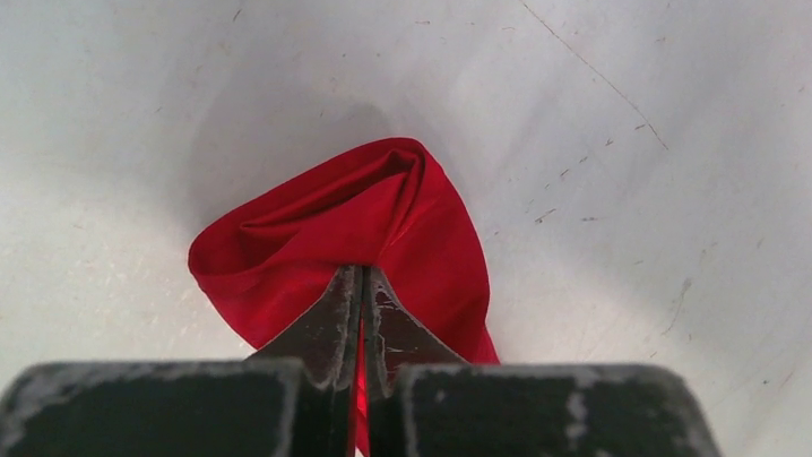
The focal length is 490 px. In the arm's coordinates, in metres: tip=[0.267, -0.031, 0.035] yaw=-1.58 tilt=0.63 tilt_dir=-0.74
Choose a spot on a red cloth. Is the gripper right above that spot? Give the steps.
Red cloth: at (371, 210)
Going straight down, the gripper lands at: (330, 239)
Gap right in the image ≈ 0.004 m
Gap up in the image ≈ 0.021 m
Image right, in the arm's axes = (cos(yaw), sin(yaw)) = (cos(-1.58), sin(-1.58)) = (-0.009, -1.000)
Image up, in the arm's axes = (-sin(yaw), cos(yaw)) = (1.000, -0.009)
Move = gap right * image right + gap up * image up = 0.004 * (-0.009, -1.000) + 0.021 * (1.000, -0.009) = (0.021, -0.004) m
New position = tip + move = (0.267, -0.031) + (0.021, -0.004) = (0.288, -0.035) m
Length of the move = sqrt(0.021^2 + (-0.004)^2) = 0.021 m
Lined up (within 0.02 m)? 0.021 >= 0.02, so no
